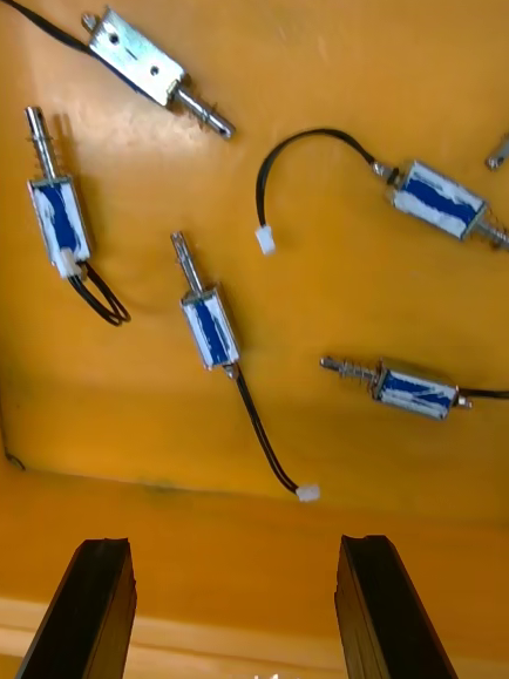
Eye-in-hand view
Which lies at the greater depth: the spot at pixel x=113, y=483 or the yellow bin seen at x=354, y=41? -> spot at pixel x=113, y=483
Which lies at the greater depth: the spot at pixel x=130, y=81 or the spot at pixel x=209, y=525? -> spot at pixel x=209, y=525
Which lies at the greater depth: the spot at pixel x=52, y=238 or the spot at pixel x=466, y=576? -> spot at pixel x=466, y=576
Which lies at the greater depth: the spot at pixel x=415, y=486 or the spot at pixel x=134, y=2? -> spot at pixel x=415, y=486
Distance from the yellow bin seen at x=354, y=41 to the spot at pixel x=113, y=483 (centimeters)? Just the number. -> 21.2
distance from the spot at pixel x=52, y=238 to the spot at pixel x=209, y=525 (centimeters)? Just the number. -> 14.0
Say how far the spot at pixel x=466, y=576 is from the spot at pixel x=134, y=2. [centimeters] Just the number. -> 25.2
